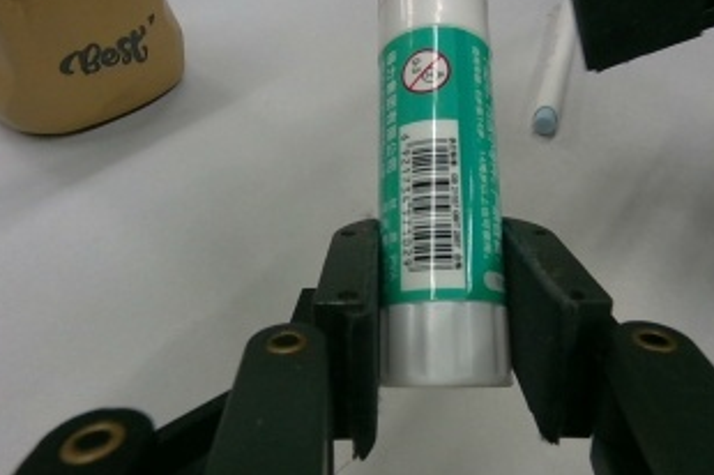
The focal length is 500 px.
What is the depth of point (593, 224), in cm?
21.5
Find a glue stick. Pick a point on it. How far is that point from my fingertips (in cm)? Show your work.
Where the fingertips would meet: pixel (440, 259), depth ≈ 11.4 cm
Glue stick: pixel (443, 312), depth ≈ 7.4 cm
Forward = object depth - fingertip depth = 7.4 - 11.4 = -4.0 cm
Right of the fingertips ≈ -0.3 cm
Down from the fingertips ≈ 0.5 cm
Straight-line distance = √(forward² + right² + down²) = √((-4.0)² + (-0.3)² + 0.5²) = 4.0 cm
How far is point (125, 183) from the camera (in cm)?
19.1
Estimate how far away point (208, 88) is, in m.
0.233
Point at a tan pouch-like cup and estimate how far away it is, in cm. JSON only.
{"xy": [63, 47], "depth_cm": 17.4}
